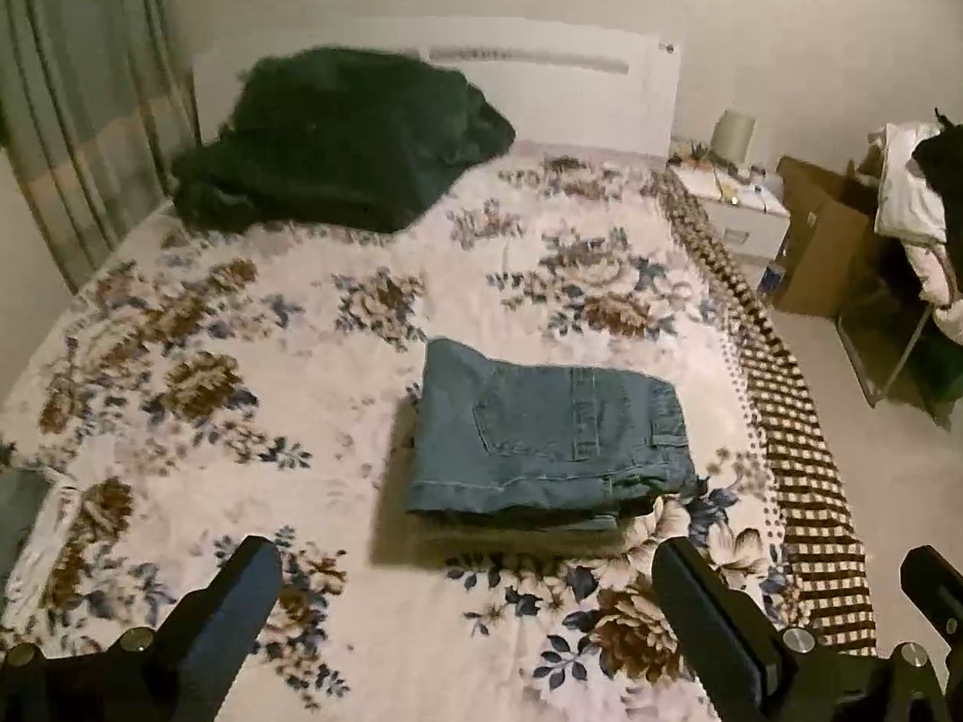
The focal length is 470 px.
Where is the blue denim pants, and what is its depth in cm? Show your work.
Position in the image: (550, 433)
Endpoints: (416, 425), (693, 464)
Size in pixels = sqrt((693 - 416)^2 + (464 - 425)^2) = 280 px
Physical size: about 30.9 cm
Distance from the camera = focal length * physical size / size in pixels = 470 * 30.9 / 280 = 51.9 cm
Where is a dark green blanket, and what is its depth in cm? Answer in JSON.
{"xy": [338, 136], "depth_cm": 95.9}
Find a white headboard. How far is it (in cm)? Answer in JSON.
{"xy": [562, 82], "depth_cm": 121.2}
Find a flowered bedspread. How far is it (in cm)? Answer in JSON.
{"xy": [230, 360], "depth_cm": 71.1}
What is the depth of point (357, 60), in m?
1.019
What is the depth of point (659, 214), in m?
1.058
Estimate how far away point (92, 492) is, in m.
0.534
